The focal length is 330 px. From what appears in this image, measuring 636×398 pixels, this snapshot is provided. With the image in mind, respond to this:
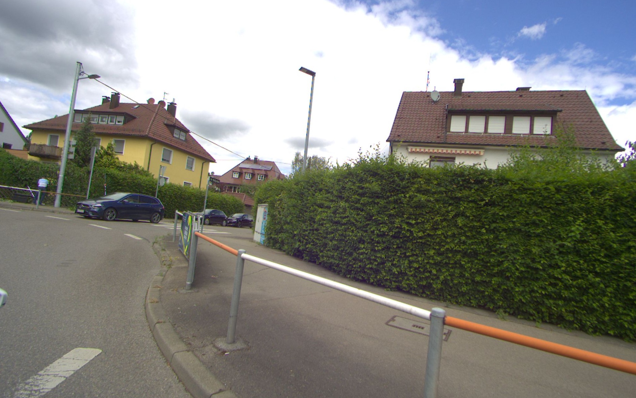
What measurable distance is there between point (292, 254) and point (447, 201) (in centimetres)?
531

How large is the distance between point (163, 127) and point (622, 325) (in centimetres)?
3828

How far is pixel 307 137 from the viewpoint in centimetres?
1145

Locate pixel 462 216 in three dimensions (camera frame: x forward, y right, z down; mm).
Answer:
(6274, 2748, 320)

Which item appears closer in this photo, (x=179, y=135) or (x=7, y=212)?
(x=7, y=212)

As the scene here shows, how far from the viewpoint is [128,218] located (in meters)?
17.4

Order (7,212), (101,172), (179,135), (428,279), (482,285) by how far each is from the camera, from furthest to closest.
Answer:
(179,135), (101,172), (7,212), (428,279), (482,285)

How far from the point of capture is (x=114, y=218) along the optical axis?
16723 mm

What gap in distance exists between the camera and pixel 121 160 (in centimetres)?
3241

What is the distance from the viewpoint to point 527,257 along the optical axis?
18.7 feet

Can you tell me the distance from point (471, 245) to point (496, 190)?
109 centimetres

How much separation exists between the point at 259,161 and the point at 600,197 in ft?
207

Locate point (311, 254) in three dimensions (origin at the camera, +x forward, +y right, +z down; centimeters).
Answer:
(921, -17, 149)

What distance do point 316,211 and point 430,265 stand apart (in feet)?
11.3

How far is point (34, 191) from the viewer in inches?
785

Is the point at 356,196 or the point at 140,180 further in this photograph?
the point at 140,180

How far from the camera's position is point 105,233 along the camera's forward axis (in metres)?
11.6

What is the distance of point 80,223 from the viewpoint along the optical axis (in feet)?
46.0

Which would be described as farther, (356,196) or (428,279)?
(356,196)

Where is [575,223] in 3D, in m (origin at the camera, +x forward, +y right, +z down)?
(5.47, 4.28, 0.39)

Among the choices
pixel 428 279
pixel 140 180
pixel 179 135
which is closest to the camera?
pixel 428 279

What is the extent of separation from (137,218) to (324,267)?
1358cm

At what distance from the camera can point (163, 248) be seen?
348 inches
